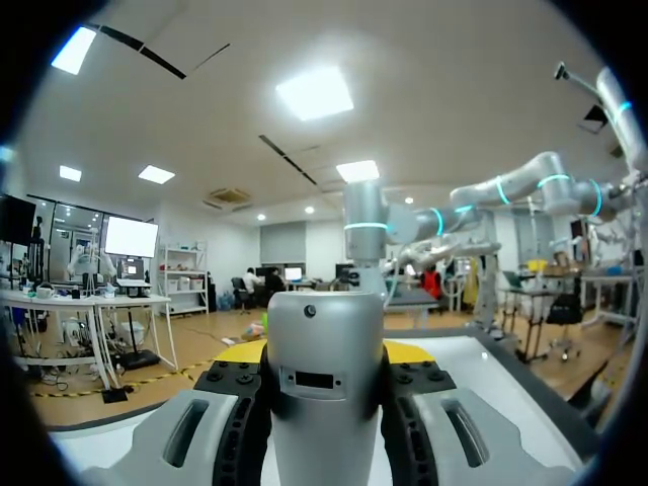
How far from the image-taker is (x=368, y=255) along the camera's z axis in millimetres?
465

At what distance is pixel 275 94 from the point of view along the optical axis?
164.7 centimetres

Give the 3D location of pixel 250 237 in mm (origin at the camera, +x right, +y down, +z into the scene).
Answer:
(-2243, -363, 5868)

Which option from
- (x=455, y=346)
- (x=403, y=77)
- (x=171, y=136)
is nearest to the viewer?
(x=455, y=346)

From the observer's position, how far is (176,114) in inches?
61.76

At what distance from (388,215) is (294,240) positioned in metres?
5.189

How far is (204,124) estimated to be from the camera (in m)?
1.863

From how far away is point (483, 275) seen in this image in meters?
1.827

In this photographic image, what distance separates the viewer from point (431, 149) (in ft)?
8.425

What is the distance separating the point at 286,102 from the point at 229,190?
2.561 m

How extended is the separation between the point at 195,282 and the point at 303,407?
16.818ft

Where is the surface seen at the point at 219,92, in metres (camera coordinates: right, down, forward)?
(-1.067, -1.534, 1.462)

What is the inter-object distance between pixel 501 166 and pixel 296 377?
4.174 m

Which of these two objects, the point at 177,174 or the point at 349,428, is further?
the point at 177,174

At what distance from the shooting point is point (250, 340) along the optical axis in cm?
242.1

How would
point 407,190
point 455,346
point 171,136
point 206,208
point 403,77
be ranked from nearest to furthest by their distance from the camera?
point 455,346 → point 403,77 → point 171,136 → point 407,190 → point 206,208

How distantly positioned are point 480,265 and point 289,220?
463.4 cm

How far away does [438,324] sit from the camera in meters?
3.108

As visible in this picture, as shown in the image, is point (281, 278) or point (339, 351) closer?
point (339, 351)

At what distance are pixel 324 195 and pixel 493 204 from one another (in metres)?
3.951

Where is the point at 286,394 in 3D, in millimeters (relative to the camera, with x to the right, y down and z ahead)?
(-17, 56, 69)

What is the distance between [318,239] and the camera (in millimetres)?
5442
